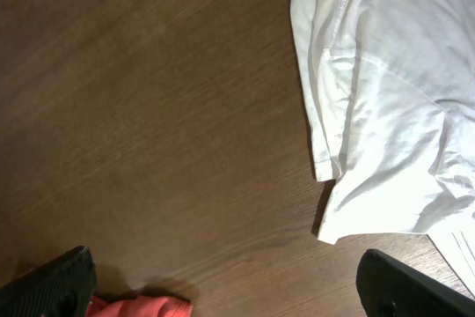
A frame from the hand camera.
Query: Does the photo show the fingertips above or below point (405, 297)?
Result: In the photo, the fingertips are above point (405, 297).
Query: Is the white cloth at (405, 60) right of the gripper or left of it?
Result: Compared with the jaws, the white cloth at (405, 60) is off to the right.
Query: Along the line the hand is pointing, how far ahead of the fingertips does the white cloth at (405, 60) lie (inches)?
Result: Along the gripper's pointing direction, the white cloth at (405, 60) lies ahead of the fingertips by 8.9 inches.
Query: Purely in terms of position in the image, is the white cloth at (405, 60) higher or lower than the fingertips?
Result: The white cloth at (405, 60) is higher in the image.
